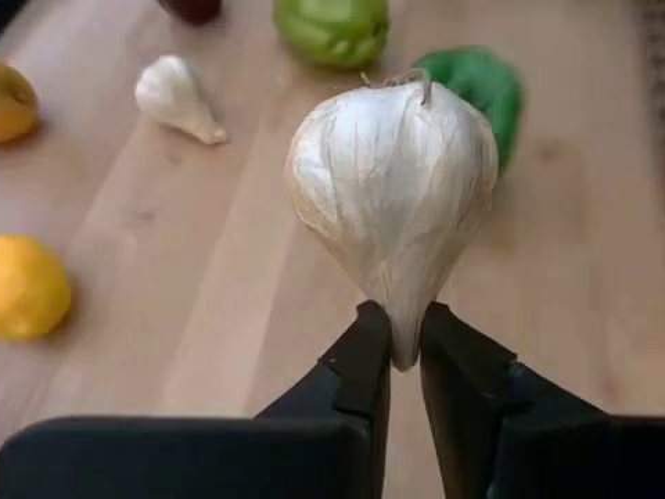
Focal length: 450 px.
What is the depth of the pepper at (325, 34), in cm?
34.5
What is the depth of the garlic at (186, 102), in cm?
31.7
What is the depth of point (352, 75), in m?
0.359
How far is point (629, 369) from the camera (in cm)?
24.7
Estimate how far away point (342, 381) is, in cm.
6.8
